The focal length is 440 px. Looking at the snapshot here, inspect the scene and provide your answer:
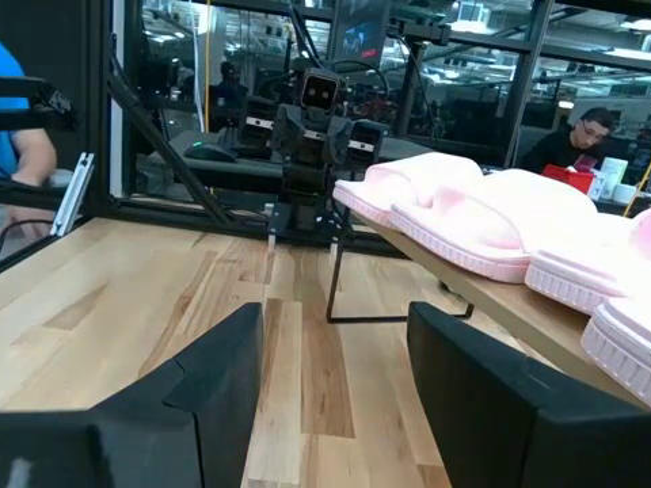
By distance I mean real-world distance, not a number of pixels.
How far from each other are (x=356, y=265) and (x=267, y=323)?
25.8 centimetres

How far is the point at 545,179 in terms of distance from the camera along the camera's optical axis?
0.377 meters

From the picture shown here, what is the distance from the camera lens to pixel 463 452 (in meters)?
0.081

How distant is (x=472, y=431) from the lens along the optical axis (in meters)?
0.077

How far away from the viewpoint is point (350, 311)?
1.831 ft

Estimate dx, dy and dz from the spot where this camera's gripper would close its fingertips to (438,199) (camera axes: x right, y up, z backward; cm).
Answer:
(8.5, 5.4, -24.4)

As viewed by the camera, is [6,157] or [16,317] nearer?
[16,317]

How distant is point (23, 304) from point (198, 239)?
0.997ft

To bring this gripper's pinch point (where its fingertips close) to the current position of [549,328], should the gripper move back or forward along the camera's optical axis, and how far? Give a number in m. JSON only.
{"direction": "forward", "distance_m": 0.137}

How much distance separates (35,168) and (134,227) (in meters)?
0.259

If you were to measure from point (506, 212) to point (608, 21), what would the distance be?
3.980m

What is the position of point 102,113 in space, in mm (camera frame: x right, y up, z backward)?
(-364, 213, -693)

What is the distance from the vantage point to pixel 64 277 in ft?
1.689

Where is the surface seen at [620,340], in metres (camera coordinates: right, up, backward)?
(0.131, -0.043, -0.202)

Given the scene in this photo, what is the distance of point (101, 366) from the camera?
0.371m

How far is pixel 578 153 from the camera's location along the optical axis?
2738 millimetres

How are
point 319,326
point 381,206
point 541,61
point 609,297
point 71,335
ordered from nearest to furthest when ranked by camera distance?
1. point 609,297
2. point 381,206
3. point 71,335
4. point 319,326
5. point 541,61

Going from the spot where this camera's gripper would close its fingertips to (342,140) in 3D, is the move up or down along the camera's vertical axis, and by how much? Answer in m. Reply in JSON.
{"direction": "up", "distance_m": 0.155}

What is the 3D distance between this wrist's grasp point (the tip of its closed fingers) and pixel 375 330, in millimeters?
424

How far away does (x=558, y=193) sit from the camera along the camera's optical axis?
348 mm

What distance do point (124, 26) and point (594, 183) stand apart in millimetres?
2519

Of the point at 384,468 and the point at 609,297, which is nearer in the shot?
the point at 609,297

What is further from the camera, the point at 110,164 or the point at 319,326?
the point at 110,164

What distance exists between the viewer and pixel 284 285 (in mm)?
601

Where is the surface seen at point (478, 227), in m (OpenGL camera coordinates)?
(0.107, 0.012, -0.318)

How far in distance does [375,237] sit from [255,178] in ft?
1.245

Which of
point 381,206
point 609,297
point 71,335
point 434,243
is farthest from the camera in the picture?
point 71,335
